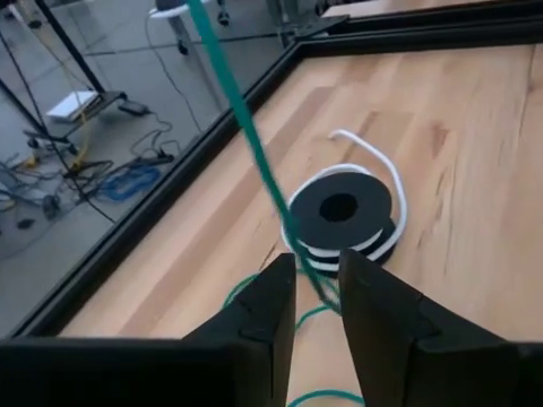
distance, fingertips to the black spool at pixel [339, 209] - 14 centimeters
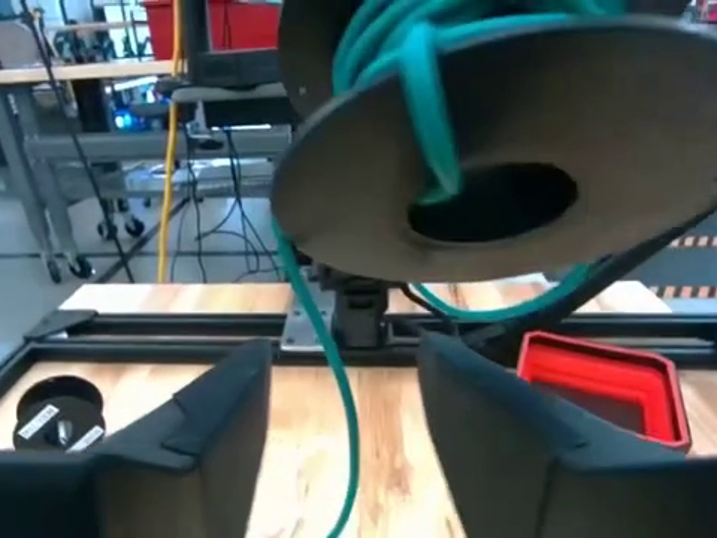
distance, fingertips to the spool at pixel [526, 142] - 6 centimeters
